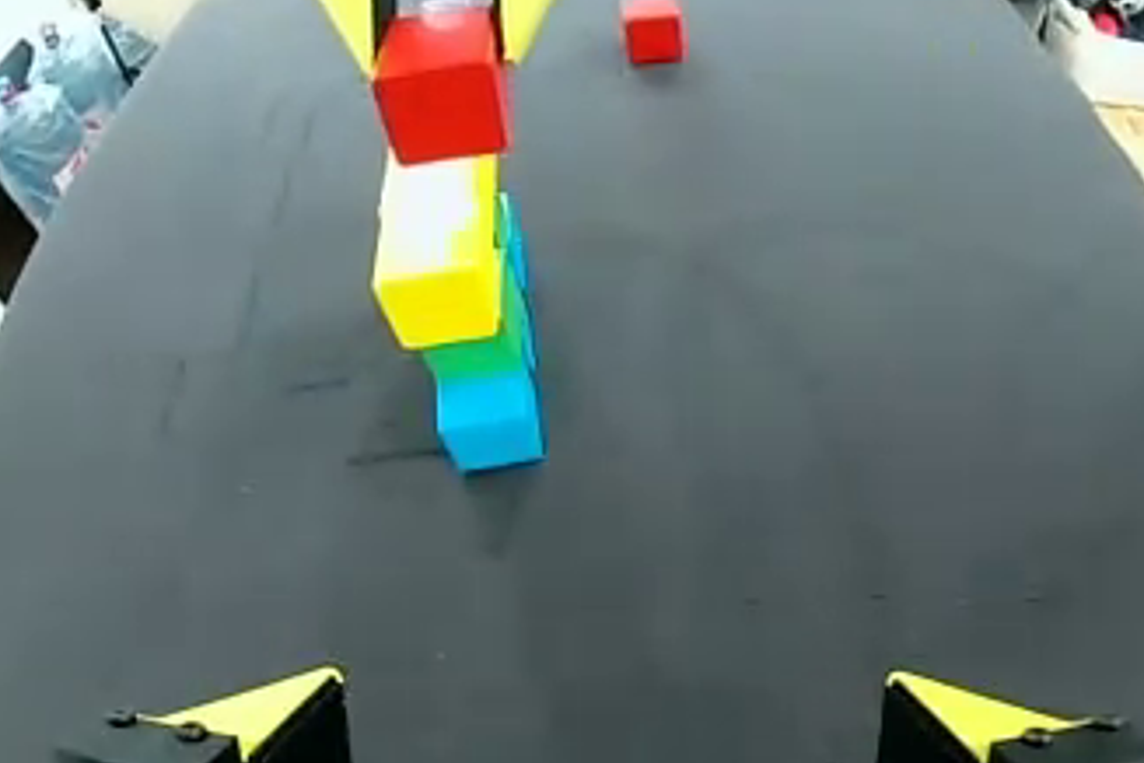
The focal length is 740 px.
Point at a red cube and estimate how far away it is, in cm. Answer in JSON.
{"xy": [442, 82], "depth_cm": 16.1}
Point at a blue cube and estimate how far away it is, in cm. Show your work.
Location: (488, 414)
Opposite edges: (439, 428), (539, 415)
Size in pixels = sqrt((539 - 439)^2 + (428 - 415)^2) = 101 px
Physical size: about 3.4 cm
Distance = focal length * physical size / size in pixels = 740 * 3.4 / 101 = 24.9 cm
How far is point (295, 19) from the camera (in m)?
0.490
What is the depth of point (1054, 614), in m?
0.210
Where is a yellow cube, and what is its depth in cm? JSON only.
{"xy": [442, 274], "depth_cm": 19.4}
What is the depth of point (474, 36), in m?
0.164
